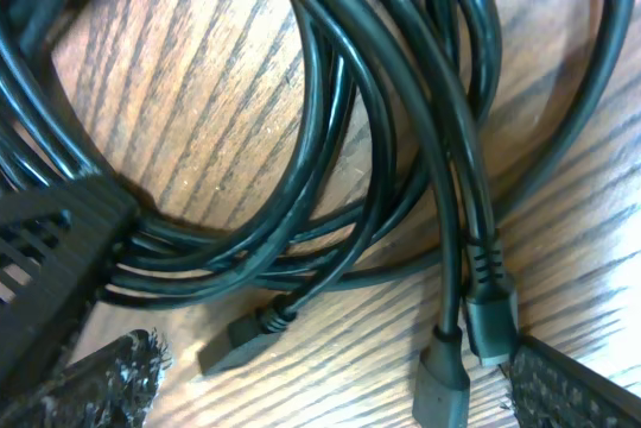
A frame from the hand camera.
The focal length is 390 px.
[request] How far ahead of your fingertips is the black plug at (252, 333), counting only the way the gripper faces (centimetres)? Leave out the unit.
[reply] 1.9
[request] For the black plug at (252, 333), what's the left/right correction for the gripper (centimetres)? Leave out the unit. Count right as positive.
[reply] -2.7
